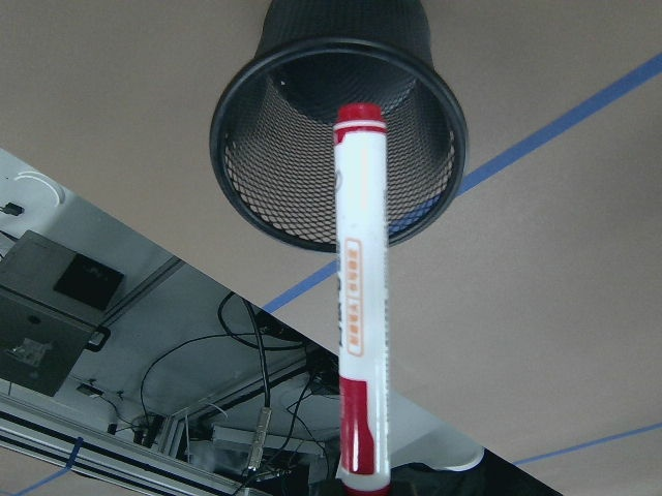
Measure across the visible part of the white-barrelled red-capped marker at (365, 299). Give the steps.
True span ≈ 1.2 cm
Edges: (339, 299), (387, 299)
Span in the image = 387 - 339 = 48 px
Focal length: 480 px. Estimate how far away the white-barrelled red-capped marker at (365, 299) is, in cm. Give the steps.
Depth = focal length * true span / span in the image = 480 * 1.2 / 48 = 12.0 cm
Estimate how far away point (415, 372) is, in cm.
47.4
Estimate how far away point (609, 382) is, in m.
0.465
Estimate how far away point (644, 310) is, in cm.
38.4
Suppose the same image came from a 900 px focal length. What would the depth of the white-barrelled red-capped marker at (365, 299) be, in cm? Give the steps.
Depth = focal length * true span / span in the image = 900 * 1.2 / 48 = 22.5 cm
